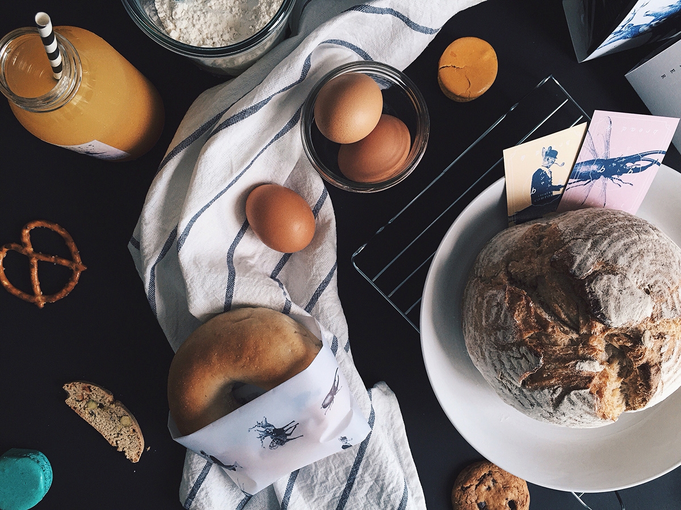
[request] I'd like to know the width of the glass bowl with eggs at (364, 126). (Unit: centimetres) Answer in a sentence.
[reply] The physical width of the glass bowl with eggs at (364, 126) comes out to 9.5 cm.
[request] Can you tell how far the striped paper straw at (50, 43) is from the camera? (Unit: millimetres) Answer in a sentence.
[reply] The striped paper straw at (50, 43) has a depth from the camera of 391 mm.
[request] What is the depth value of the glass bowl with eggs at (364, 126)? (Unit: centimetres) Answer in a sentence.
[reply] The glass bowl with eggs at (364, 126) has a depth from the camera of 47.3 cm.
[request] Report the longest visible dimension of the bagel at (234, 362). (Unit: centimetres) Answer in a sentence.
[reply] The longest measurement of the bagel at (234, 362) is around 11.2 cm.
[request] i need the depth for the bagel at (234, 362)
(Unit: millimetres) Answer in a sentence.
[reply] The camera is separated from the bagel at (234, 362) by 483 mm.
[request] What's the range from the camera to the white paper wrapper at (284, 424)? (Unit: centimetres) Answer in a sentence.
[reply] Seen from the camera, the white paper wrapper at (284, 424) lies at a depth of 48.6 cm.
